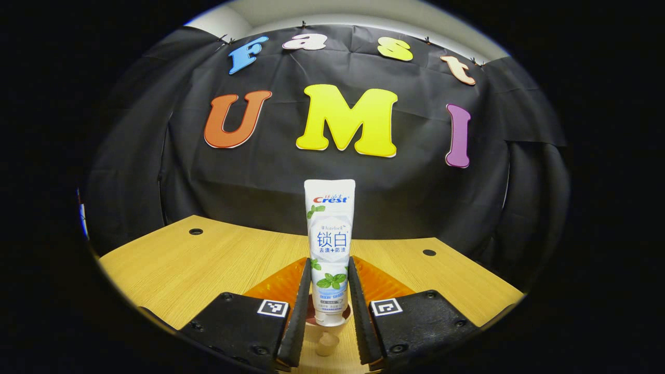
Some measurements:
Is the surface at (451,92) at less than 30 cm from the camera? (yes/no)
No.
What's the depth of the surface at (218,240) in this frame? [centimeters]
About 44.4 cm.
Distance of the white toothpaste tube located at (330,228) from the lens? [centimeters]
About 11.7 cm.
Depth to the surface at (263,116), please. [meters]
About 0.540 m.
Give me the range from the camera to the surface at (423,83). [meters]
About 0.494 m.
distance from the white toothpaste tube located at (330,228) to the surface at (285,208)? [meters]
About 0.506 m.
